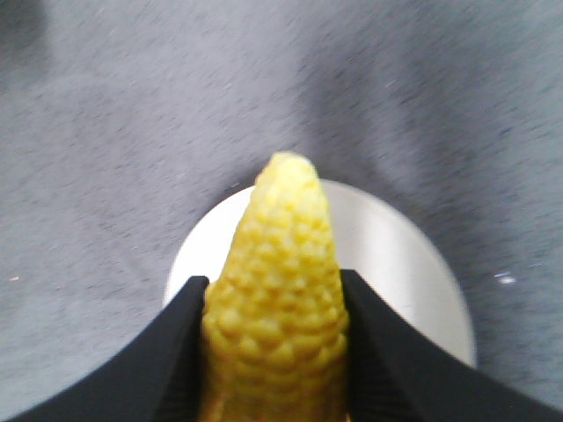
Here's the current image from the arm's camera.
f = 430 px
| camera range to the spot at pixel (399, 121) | 27.1 cm |
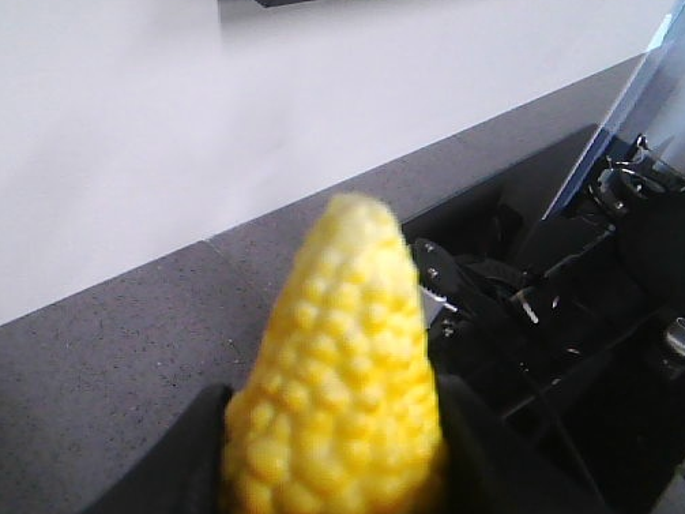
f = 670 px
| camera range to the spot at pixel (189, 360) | 63.4 cm |
